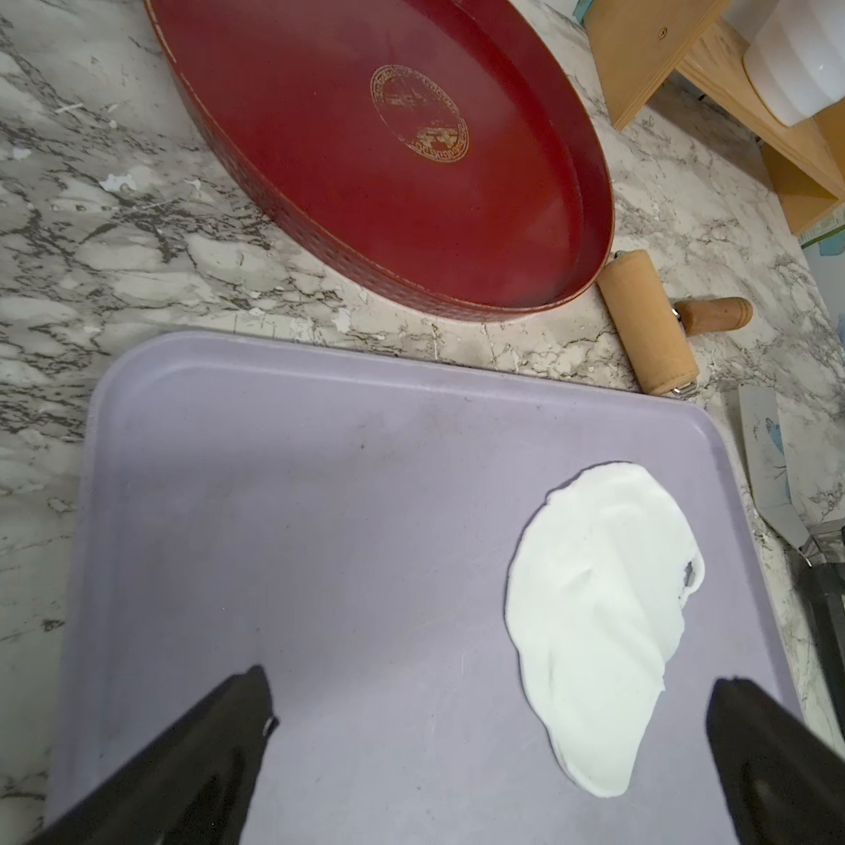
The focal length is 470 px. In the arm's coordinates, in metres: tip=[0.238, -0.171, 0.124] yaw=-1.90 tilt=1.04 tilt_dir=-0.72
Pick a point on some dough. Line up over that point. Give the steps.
Dough: at (603, 621)
Going straight down, the gripper lands at: (328, 689)
Gap right in the image ~ 0.145 m
Gap up in the image ~ 0.030 m
Image right, in the arm's axes = (cos(yaw), sin(yaw)) = (cos(-1.90), sin(-1.90)) = (-0.323, -0.946)
Image up, in the arm's axes = (-sin(yaw), cos(yaw)) = (0.946, -0.323)
Move = gap right * image right + gap up * image up = 0.145 * (-0.323, -0.946) + 0.030 * (0.946, -0.323) = (-0.018, -0.147) m
New position = tip + move = (0.238, -0.171) + (-0.018, -0.147) = (0.220, -0.318) m
Length of the move = sqrt((-0.018)**2 + (-0.147)**2) = 0.148 m
Lined up already (within 0.02 m)? 0.148 >= 0.02, so no
